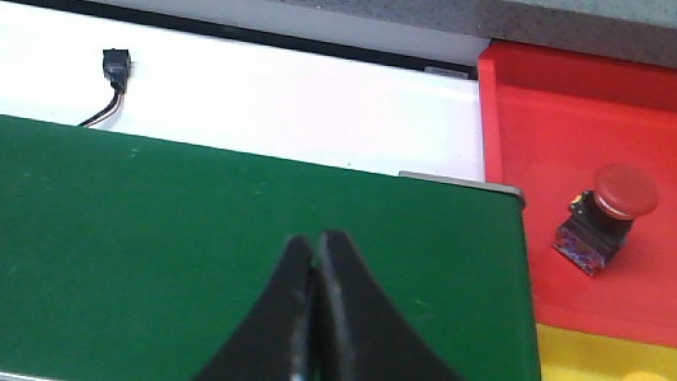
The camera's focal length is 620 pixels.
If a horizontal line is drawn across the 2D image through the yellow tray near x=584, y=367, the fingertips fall above it.
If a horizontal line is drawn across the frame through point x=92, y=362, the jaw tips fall above it.
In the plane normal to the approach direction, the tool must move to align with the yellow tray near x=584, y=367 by 16 cm right and 21 cm down.
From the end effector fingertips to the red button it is 33 cm.
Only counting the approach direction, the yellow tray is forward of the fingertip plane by 21 cm.
